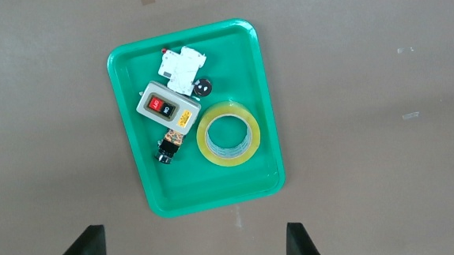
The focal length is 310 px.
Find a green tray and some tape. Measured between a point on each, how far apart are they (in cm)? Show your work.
Green tray: pixel (192, 185), depth ≈ 60.9 cm
Tape: pixel (227, 157), depth ≈ 55.3 cm
Offset in the image plane ≈ 9.2 cm
Depth offset = 60.9 - 55.3 = 5.6 cm
Total distance = sqrt(offset in the image plane^2 + depth offset^2) = sqrt(9.2^2 + 5.6^2) = 10.8 cm
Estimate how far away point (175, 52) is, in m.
0.546
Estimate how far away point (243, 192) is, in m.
0.593
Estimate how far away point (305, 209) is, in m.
0.626
